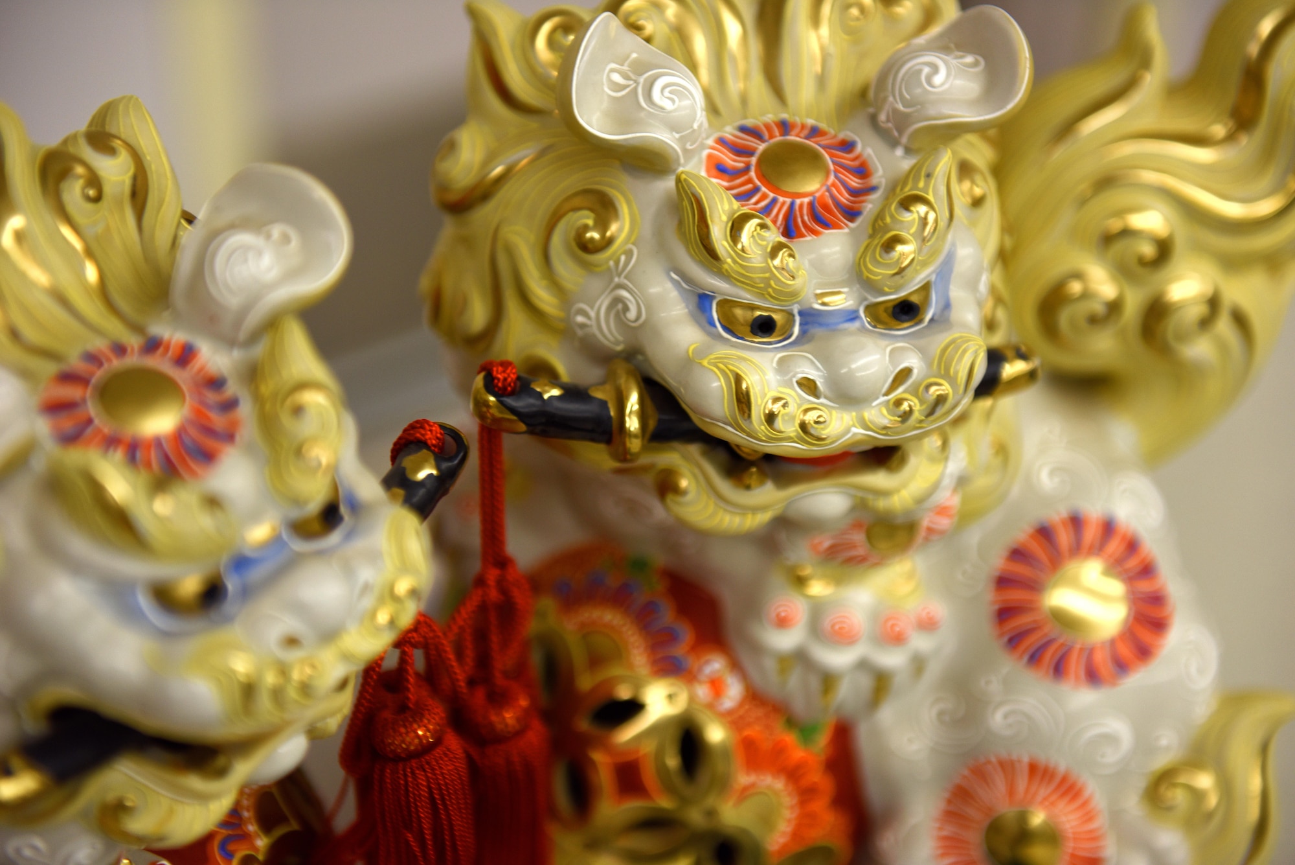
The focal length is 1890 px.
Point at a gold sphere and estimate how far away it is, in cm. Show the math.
Pixel: (138, 400)
Endpoints: (93, 391), (182, 409)
Apparent span = sqrt((182 - 93)**2 + (409 - 391)**2) = 91 px
Actual span ~ 1.5 cm
Distance = focal length * actual span / apparent span = 1890 * 1.5 / 91 = 31.2 cm
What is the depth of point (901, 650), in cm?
43.1
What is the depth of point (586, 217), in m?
0.38
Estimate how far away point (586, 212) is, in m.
0.38
